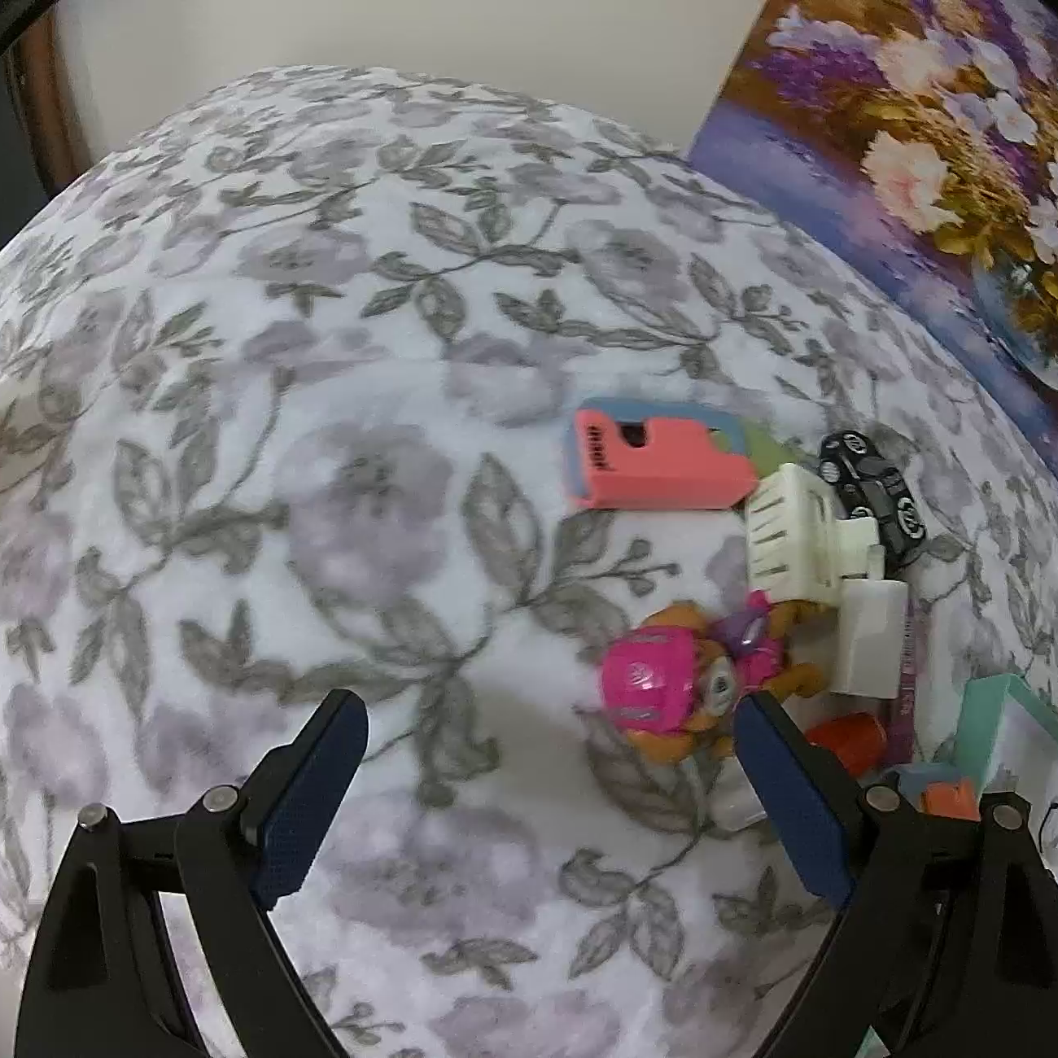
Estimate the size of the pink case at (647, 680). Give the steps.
Physical size ≈ 3.0 cm
Opposite edges: (647, 627), (647, 731)
Size in the image = 731 − 627 = 104 px
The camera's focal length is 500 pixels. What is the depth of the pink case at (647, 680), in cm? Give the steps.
Depth = focal length × physical size / size in the image = 500 × 3.0 / 104 = 14.4 cm
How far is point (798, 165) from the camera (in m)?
0.243
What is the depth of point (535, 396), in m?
0.176
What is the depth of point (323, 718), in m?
0.093
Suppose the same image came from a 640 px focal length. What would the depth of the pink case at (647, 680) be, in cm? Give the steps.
Depth = focal length × physical size / size in the image = 640 × 3.0 / 104 = 18.5 cm
